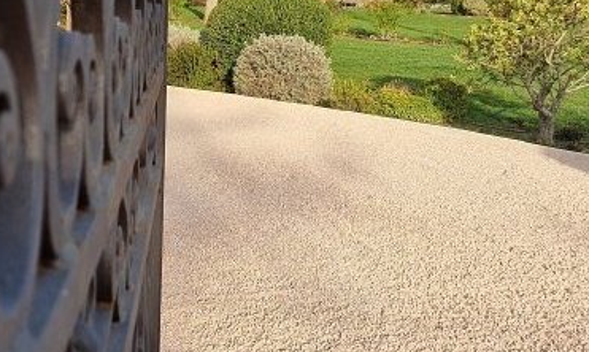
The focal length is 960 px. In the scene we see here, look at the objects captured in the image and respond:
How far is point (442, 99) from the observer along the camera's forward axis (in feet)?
39.3

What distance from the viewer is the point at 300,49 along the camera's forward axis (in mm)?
12052

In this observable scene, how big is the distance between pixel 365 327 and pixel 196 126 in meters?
5.40

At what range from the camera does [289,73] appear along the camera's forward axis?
1192 centimetres

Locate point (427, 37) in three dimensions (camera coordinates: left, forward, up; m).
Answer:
(-3.14, 22.98, 3.30)

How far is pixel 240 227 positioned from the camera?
6494 millimetres

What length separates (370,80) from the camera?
14.9 metres

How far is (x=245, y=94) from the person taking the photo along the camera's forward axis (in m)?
12.4

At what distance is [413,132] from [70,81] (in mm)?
9369

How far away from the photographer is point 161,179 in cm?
170

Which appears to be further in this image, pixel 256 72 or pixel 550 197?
pixel 256 72

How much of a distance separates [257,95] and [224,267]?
266 inches

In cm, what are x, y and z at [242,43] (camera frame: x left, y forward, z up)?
(71, 1291, 179)

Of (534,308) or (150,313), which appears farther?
(534,308)

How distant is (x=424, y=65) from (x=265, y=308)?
1286 centimetres

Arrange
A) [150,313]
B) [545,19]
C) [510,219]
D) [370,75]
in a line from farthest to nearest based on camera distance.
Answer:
[370,75], [545,19], [510,219], [150,313]

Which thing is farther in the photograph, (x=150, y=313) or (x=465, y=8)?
(x=465, y=8)

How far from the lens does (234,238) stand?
246 inches

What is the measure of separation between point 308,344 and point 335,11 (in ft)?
70.0

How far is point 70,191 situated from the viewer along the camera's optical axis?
570 mm

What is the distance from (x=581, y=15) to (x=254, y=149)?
3.87 meters

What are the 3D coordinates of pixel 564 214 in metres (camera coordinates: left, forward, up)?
(-1.92, 7.02, -0.28)

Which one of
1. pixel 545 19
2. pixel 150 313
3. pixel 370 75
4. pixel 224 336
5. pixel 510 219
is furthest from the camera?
pixel 370 75
